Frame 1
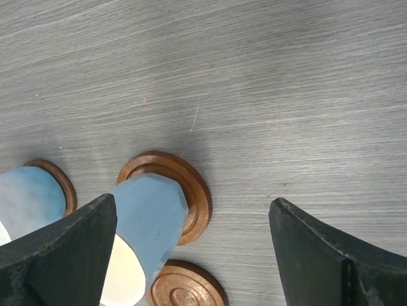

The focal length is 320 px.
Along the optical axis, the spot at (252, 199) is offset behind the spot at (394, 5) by 0.09 metres.
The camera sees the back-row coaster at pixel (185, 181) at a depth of 0.32 metres.
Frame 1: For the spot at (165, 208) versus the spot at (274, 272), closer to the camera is the spot at (165, 208).
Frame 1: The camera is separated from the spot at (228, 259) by 0.35 metres.
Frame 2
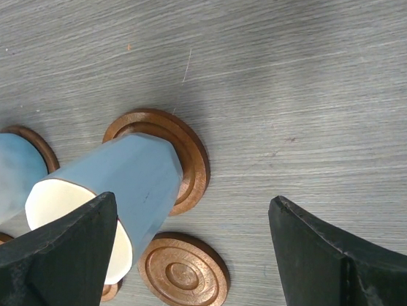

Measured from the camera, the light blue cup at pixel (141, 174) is 0.22 metres away.
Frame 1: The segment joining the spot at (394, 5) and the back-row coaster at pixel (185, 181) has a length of 0.22 metres.
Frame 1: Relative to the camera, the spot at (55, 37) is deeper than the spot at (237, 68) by 0.05 metres.
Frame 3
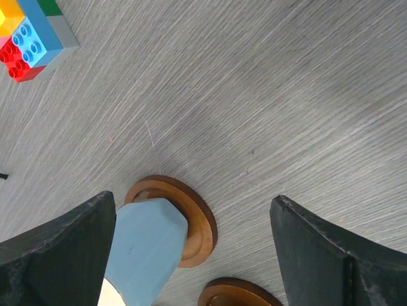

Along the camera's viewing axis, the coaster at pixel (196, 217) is 0.31 metres out.
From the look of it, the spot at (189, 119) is 0.28 metres from the camera.
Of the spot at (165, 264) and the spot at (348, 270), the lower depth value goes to the spot at (348, 270).
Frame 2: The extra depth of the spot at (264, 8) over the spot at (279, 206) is 0.09 metres.
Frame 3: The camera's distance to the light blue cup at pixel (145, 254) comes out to 0.25 metres.
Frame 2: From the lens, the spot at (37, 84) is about 0.32 metres away.
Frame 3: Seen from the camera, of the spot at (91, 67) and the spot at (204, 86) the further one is the spot at (91, 67).
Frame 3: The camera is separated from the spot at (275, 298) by 0.32 metres.
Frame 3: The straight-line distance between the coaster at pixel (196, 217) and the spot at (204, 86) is 0.13 metres.
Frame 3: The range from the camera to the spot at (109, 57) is 0.29 metres.
